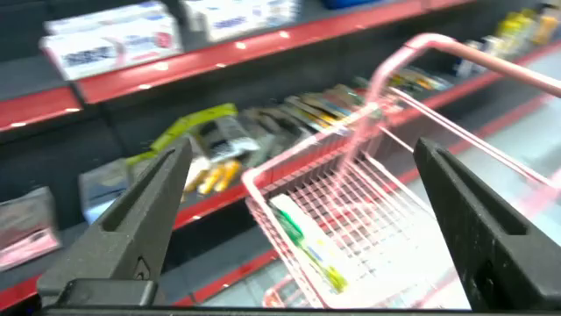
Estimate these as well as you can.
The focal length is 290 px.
- what is distance of pixel (156,147) to the camera
Use inches. Number only.
= 35.1
- depth of pixel (422,132)
Use inches. Number only.
= 53.4
- How far from the camera would you say pixel (180,301) is? Use inches. Number only.
= 39.0
- How far from pixel (156,147) is pixel (180,301)? Use inches. Number only.
= 21.2
